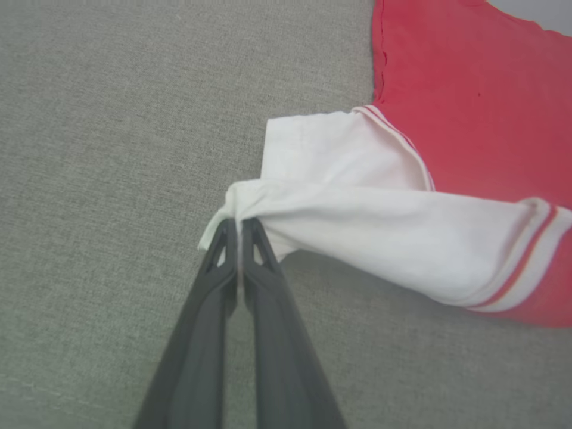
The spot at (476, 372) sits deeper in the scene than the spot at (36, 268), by twenty-five millimetres.
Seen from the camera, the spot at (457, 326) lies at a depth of one hundred fifty-two millimetres.
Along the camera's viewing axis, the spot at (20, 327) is one hundred thirteen millimetres out.
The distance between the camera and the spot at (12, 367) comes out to one hundred seven millimetres.
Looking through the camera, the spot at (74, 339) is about one hundred sixteen millimetres away.
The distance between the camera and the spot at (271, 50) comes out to two hundred ten millimetres.
